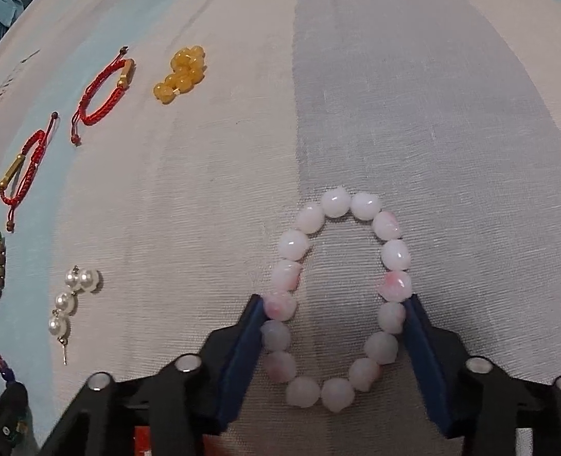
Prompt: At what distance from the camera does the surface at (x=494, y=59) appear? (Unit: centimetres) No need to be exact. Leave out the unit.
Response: 15

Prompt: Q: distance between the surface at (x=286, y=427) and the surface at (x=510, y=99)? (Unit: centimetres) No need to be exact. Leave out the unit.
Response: 20

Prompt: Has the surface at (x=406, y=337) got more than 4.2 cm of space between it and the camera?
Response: Yes

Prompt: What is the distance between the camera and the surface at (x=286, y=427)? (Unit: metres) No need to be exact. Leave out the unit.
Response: 0.10

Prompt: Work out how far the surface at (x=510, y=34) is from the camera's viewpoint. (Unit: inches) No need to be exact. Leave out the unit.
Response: 6

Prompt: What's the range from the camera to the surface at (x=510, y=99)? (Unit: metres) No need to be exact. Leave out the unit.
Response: 0.13

